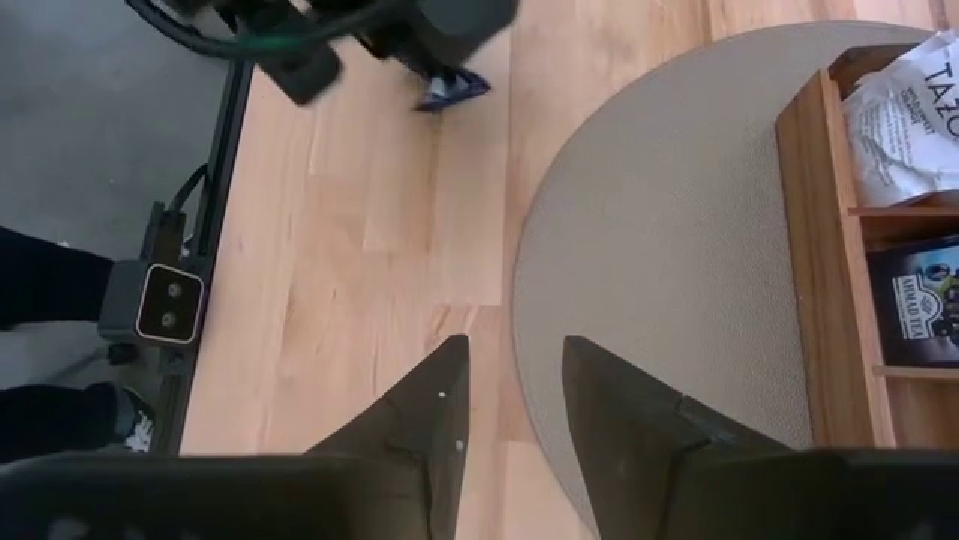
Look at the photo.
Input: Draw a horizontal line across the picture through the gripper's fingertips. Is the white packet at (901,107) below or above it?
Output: above
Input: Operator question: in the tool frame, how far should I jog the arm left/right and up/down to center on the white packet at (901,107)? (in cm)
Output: 19.9 cm right / 4.9 cm up
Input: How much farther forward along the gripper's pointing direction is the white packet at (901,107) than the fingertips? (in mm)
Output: 155 mm
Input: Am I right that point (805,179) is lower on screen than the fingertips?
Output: no
